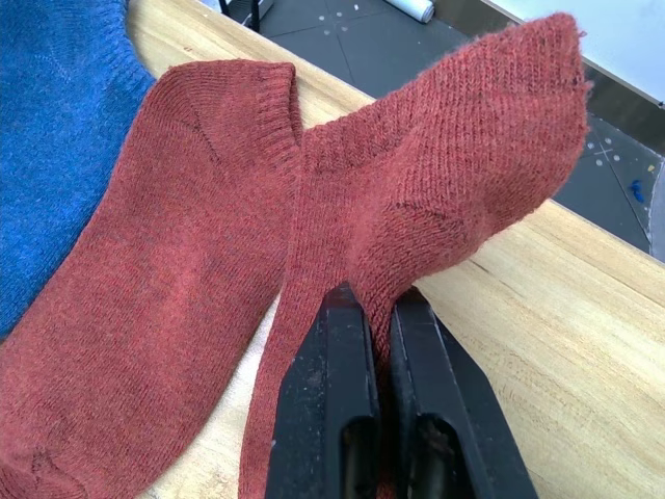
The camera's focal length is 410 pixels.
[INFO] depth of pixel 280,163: 16.8 centimetres
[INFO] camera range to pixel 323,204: 11.9 centimetres
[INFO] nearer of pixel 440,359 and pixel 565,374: Pixel 440,359
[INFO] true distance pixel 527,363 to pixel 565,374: 1.5 centimetres
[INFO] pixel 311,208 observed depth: 12.1 centimetres
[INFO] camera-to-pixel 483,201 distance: 7.5 centimetres
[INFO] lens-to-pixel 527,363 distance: 15.3 centimetres
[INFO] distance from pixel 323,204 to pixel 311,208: 0.4 centimetres
